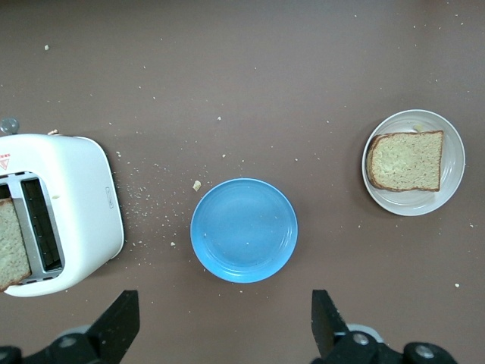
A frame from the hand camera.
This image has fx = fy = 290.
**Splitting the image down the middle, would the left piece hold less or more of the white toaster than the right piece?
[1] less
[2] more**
2

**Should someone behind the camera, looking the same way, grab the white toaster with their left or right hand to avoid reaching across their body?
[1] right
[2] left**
2

